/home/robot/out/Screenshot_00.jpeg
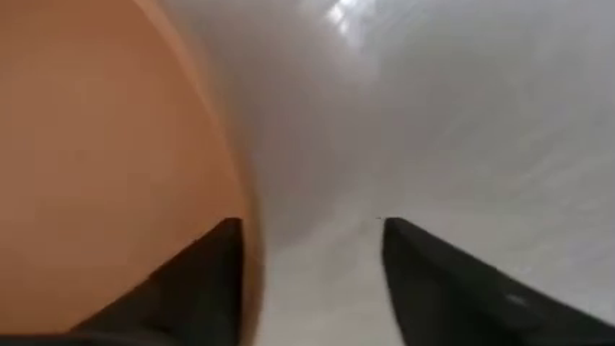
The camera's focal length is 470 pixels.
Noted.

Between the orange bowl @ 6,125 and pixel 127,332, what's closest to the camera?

Pixel 127,332.

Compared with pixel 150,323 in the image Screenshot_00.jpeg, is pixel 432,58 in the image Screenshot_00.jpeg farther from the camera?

Yes.

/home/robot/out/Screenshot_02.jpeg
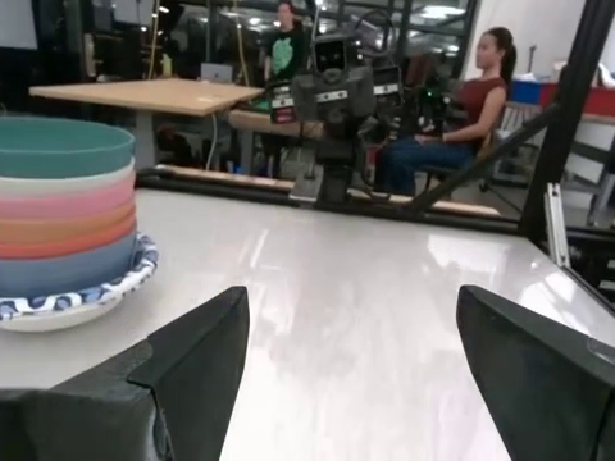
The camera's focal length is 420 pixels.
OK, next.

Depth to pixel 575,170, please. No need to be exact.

364 centimeters.

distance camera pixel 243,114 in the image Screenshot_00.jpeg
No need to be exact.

15 centimeters.

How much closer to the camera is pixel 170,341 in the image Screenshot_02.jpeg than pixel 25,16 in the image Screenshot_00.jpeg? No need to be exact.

5 centimeters.

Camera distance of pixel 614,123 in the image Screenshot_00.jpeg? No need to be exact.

13 centimeters.

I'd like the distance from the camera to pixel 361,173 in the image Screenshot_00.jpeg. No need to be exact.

15 centimeters.

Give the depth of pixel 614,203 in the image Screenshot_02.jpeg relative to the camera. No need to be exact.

335 centimeters.

